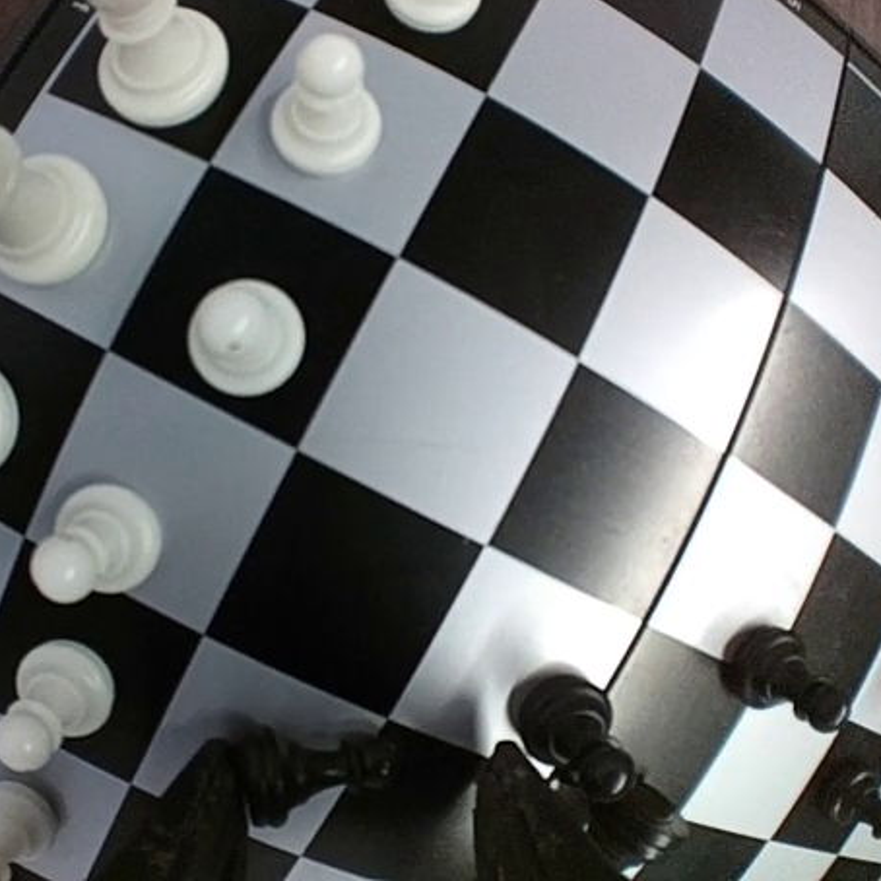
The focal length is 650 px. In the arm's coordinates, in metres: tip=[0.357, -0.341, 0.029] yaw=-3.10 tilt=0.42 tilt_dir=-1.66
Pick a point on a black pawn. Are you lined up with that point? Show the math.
Black pawn: at (767, 672)
Going straight down, the gripper lands at: (362, 773)
Error right in the image ≈ 0.070 m
Error up in the image ≈ 0.012 m
Image right, in the arm's axes = (cos(yaw), sin(yaw)) = (cos(-3.10), sin(-3.10)) = (-0.999, -0.042)
Image up, in the arm's axes = (-sin(yaw), cos(yaw)) = (0.042, -0.999)
Move = error right × image right + error up × image up = 0.070 × (-0.999, -0.042) + 0.012 × (0.042, -0.999) = (-0.069, -0.015) m
Target = tip + move = (0.357, -0.341) + (-0.069, -0.015) = (0.288, -0.356) m
Length of the move = √((-0.069)² + (-0.015)²) = 0.071 m
Lined up (within 0.02 m)? 0.071 ≥ 0.02, so no
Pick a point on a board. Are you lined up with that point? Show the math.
Board: at (616, 410)
Going straight down, the gripper lands at: (362, 773)
Error right in the image ≈ 0.039 m
Error up in the image ≈ 0.056 m
Image right, in the arm's axes = (cos(yaw), sin(yaw)) = (cos(-3.10), sin(-3.10)) = (-0.999, -0.042)
Image up, in the arm's axes = (-sin(yaw), cos(yaw)) = (0.042, -0.999)
Move = error right × image right + error up × image up = 0.039 × (-0.999, -0.042) + 0.056 × (0.042, -0.999) = (-0.037, -0.058) m
Target = tip + move = (0.357, -0.341) + (-0.037, -0.058) = (0.320, -0.399) m
Length of the move = √((-0.037)² + (-0.058)²) = 0.069 m
Lined up (within 0.02 m)? 0.069 ≥ 0.02, so no
